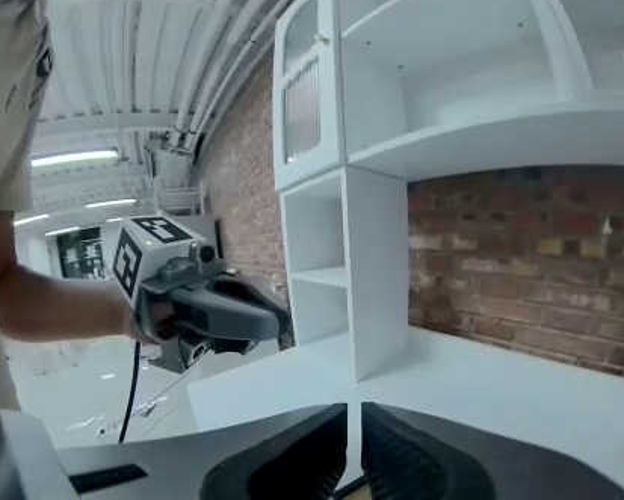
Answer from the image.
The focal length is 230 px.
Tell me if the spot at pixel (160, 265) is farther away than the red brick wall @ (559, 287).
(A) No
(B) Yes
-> A
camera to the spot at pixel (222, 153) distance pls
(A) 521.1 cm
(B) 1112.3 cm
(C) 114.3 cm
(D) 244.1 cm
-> D
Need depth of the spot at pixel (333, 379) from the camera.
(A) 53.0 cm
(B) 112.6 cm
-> A
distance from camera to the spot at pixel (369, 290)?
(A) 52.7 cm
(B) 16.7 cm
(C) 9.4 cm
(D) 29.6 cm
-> A
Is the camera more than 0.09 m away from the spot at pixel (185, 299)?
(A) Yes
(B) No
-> A
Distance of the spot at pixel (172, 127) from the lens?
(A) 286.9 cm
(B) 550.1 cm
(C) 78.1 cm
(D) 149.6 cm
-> A
